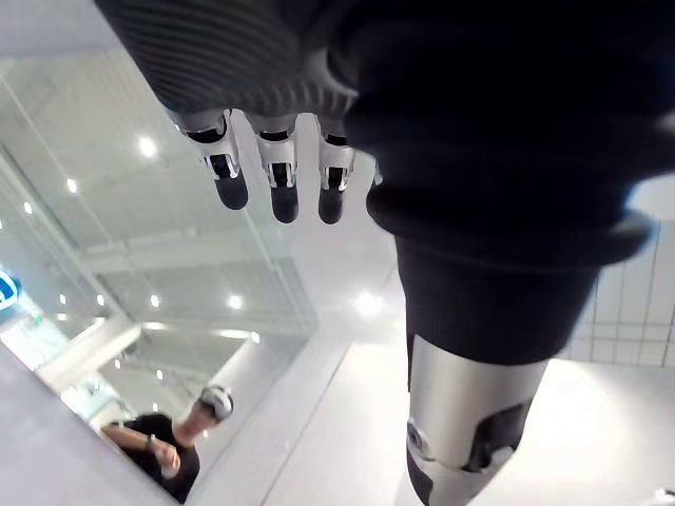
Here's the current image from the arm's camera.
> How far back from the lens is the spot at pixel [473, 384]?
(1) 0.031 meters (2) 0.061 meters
2
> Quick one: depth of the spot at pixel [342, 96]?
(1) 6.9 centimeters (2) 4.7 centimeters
1
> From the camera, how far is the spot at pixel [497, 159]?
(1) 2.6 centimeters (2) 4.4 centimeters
2
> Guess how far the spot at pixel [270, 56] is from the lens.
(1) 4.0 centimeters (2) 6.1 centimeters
2
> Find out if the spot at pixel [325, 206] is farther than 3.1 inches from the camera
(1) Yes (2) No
1
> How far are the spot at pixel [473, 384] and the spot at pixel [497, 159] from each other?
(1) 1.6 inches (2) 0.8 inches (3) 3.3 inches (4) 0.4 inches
1
